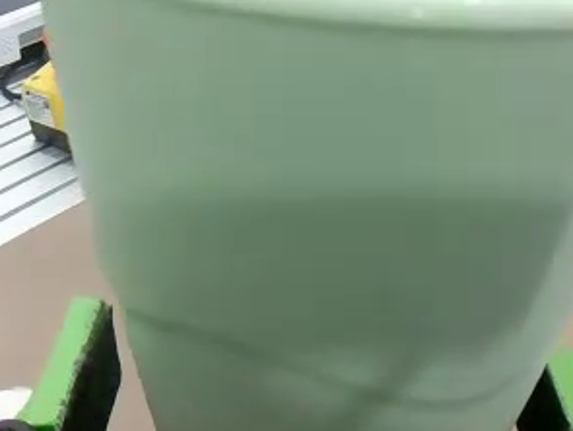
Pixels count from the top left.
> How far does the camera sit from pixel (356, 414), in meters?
around 0.080 meters
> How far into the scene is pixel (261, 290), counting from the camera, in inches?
around 2.7 inches
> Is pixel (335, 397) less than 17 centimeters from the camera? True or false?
true
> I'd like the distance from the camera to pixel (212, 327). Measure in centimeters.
around 7.4 centimeters
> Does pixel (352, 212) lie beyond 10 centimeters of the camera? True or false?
false
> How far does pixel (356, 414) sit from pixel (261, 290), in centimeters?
around 2.3 centimeters
